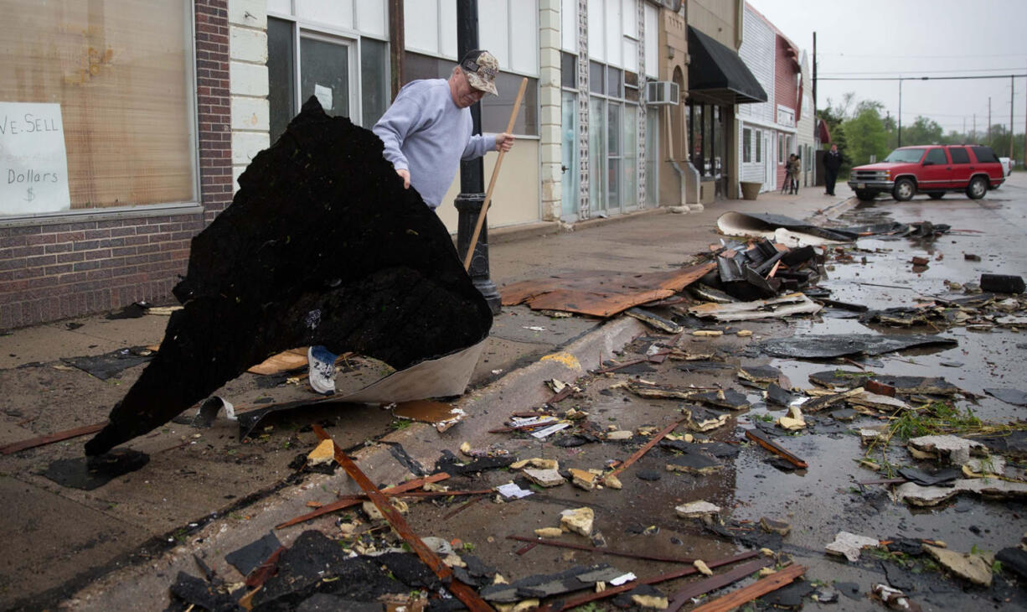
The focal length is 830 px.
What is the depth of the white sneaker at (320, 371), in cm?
496.1
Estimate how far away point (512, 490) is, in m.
4.102
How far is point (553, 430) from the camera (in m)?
5.074
